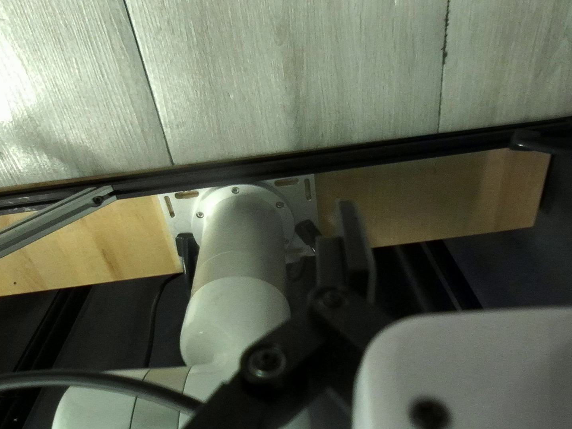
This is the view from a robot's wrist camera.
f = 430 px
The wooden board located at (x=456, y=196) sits 54.0cm from the camera.
